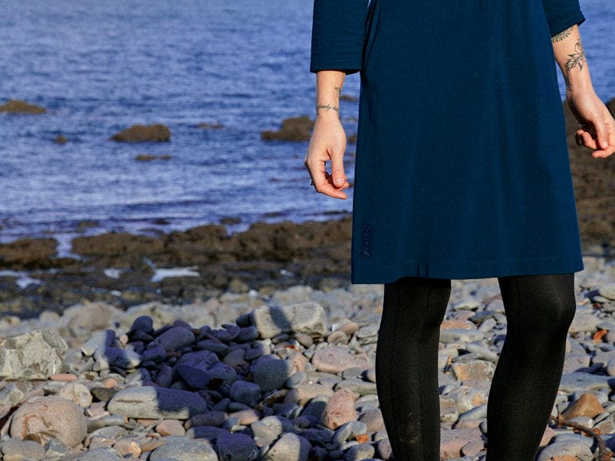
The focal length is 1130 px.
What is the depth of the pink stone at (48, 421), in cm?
425.0
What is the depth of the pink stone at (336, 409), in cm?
446.5
